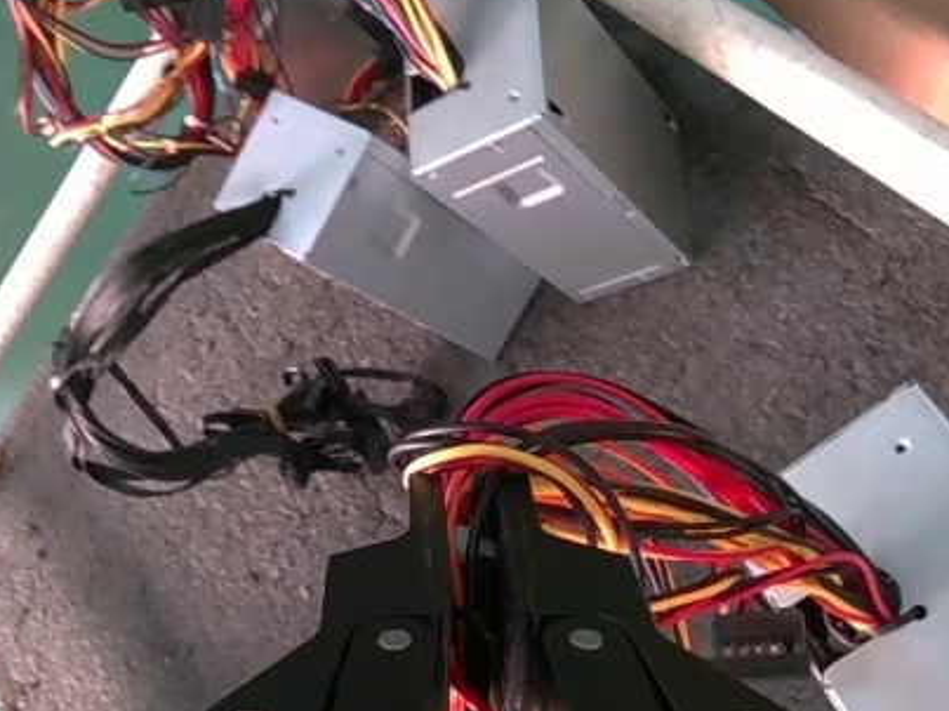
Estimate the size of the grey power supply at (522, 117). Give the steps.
Physical size ≈ 16.8 cm
Opposite edges: (433, 2), (648, 279)
Size in pixels = sqrt((648 - 433)^2 + (279 - 2)^2) = 351 px
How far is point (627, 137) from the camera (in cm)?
46.7
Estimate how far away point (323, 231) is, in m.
0.463
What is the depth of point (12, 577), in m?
0.836
